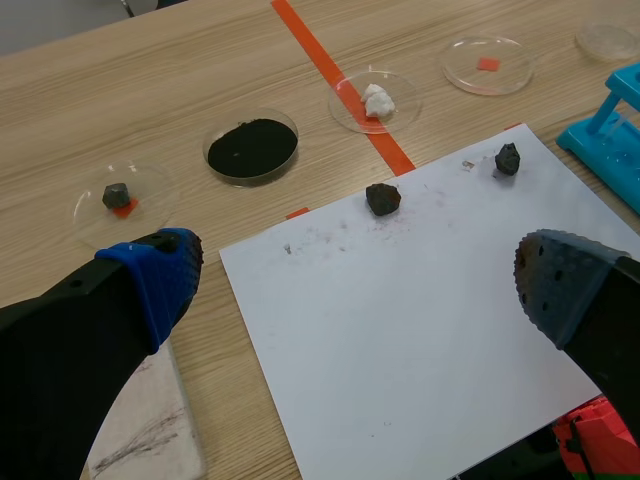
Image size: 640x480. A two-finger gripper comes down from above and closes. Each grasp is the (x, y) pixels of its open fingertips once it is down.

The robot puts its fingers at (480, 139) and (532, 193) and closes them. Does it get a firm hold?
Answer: Yes

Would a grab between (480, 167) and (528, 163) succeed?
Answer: Yes

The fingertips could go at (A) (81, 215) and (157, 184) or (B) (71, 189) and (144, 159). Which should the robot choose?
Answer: A

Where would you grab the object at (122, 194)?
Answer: [[97, 216], [142, 186]]

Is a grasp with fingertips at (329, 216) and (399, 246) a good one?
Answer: No

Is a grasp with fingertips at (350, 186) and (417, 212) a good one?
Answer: Yes

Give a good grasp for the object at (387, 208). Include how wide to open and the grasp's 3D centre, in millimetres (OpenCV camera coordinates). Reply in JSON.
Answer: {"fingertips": [[355, 195], [407, 209]], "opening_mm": 44, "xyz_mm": [47, -37, 320]}

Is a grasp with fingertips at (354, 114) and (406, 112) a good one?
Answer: Yes

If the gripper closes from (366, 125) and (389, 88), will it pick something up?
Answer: Yes

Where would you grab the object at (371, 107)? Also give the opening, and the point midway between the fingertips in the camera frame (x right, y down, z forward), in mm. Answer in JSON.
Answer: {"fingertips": [[353, 108], [402, 101]], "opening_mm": 48, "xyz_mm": [53, -138, 379]}

